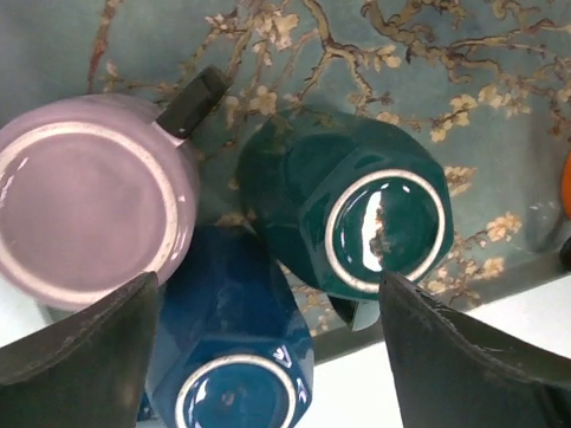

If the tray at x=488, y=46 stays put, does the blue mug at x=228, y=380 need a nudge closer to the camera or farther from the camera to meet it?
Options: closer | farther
farther

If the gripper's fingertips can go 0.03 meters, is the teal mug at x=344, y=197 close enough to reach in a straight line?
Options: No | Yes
No

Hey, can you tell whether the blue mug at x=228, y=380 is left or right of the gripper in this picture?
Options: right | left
left

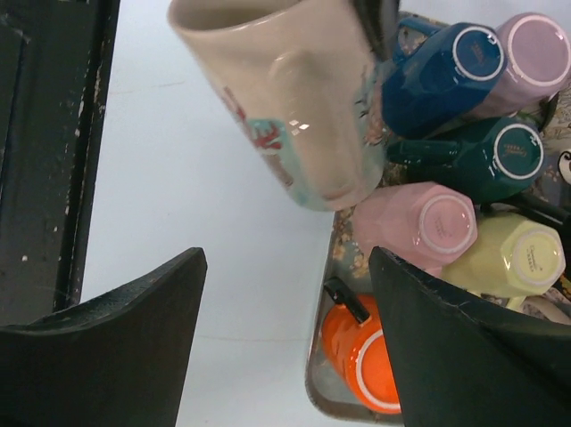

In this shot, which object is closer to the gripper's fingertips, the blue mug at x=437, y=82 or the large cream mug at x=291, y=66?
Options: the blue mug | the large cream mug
the large cream mug

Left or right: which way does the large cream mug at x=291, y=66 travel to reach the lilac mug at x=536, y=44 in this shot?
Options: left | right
right

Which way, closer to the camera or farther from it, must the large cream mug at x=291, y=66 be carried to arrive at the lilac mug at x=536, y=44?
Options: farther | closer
farther

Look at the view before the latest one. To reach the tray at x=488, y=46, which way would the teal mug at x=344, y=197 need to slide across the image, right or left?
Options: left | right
right

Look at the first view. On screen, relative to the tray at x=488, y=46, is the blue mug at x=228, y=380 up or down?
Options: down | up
down

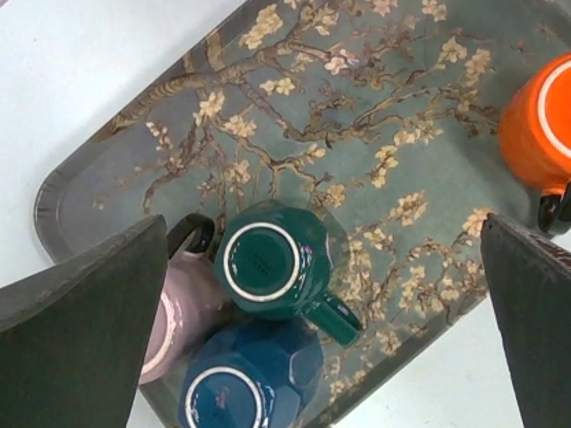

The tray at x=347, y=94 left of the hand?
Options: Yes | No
No

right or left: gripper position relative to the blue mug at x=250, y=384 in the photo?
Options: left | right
right

